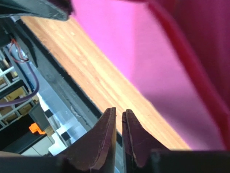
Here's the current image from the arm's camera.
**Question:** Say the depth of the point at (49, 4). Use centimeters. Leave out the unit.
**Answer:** 15.7

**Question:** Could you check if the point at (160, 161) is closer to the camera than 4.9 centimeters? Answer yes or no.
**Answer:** Yes

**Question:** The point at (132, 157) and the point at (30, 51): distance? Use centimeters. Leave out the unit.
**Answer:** 37.9

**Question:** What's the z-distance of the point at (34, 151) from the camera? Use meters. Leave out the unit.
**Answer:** 4.176

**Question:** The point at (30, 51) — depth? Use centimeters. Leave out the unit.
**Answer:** 41.0

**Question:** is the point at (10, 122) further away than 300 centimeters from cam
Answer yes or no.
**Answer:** Yes

